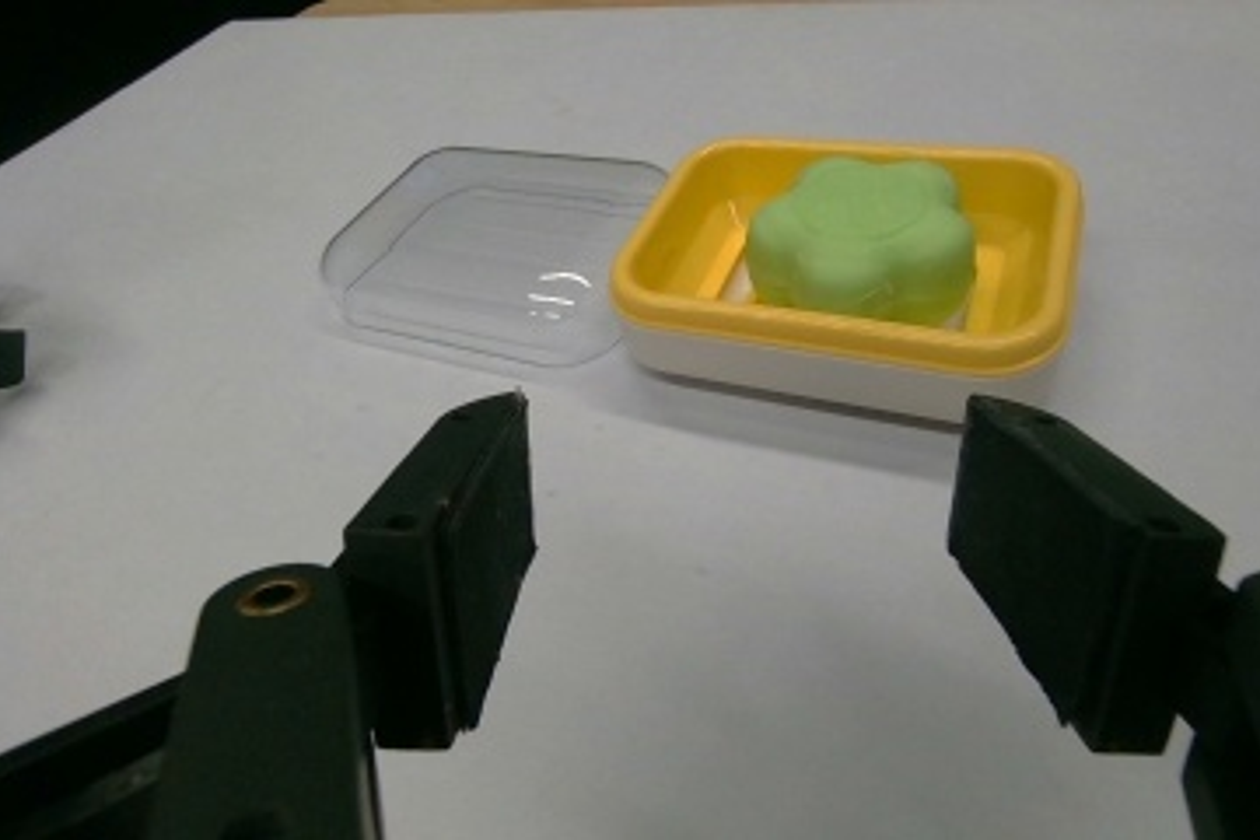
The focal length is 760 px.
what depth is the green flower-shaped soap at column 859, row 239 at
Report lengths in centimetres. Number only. 20.5
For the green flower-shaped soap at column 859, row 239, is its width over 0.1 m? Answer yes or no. no
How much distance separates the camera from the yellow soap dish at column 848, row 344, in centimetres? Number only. 20.0
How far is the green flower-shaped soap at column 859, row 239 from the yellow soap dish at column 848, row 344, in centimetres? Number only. 3.0
